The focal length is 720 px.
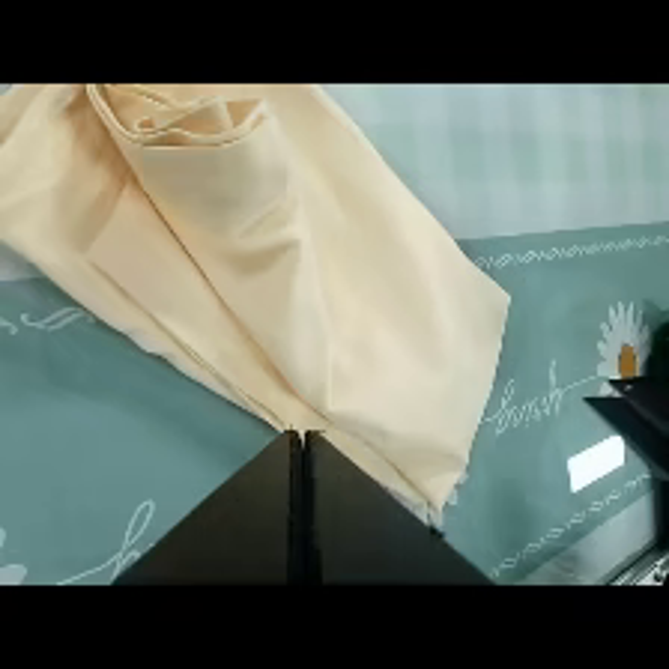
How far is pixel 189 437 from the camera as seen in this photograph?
0.35 m

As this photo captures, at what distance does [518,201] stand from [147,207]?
12.59 inches

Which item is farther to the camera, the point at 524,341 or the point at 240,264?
the point at 524,341

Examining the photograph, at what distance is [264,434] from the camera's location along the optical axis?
383mm

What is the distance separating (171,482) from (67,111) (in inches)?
6.93

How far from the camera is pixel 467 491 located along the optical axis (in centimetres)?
50.2

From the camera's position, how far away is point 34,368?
0.996 feet

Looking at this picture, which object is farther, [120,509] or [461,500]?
[461,500]

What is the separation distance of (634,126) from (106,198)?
1.835 feet

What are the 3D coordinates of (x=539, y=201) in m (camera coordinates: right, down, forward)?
(0.181, -0.115, 0.571)

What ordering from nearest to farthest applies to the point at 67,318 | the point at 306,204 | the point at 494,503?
the point at 67,318, the point at 306,204, the point at 494,503

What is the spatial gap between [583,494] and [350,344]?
305 mm

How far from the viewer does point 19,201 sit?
0.30 meters

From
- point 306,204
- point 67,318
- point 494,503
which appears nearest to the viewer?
point 67,318

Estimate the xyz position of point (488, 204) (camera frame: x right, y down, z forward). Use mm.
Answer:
(129, -104, 525)

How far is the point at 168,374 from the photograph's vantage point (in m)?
0.35

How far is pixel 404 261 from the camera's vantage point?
0.46 meters

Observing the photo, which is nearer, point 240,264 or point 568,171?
point 240,264

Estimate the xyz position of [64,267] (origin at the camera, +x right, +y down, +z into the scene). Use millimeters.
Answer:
(-108, -34, 313)

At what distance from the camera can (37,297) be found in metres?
0.30

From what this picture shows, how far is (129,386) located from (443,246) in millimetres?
248

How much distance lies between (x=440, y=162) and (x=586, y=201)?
0.659 ft

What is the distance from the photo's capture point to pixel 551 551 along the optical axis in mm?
574
